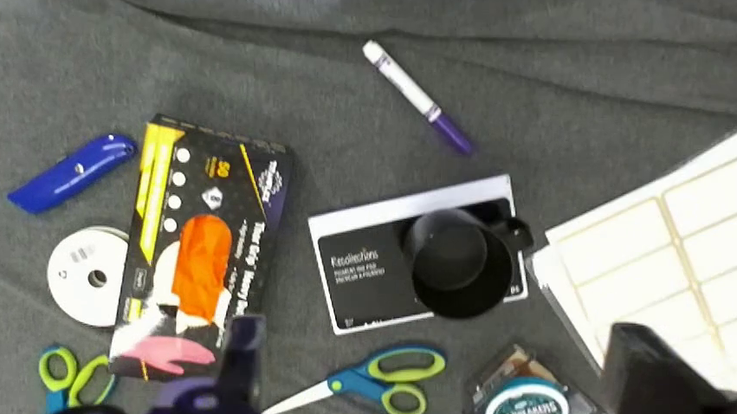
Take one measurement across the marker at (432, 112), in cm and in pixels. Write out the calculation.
Real size ≈ 14.1 cm
Endpoints: (365, 43), (471, 152)
Apparent size = sqrt((471 - 365)^2 + (152 - 43)^2) = 152 px
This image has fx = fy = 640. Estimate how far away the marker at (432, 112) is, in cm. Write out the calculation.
Distance = focal length * real size / apparent size = 640 * 14.1 / 152 = 59.4 cm
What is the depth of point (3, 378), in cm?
69.6
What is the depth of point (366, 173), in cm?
61.9
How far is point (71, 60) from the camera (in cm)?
61.3
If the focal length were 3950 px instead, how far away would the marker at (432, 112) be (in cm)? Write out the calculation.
Distance = focal length * real size / apparent size = 3950 * 14.1 / 152 = 366.4 cm
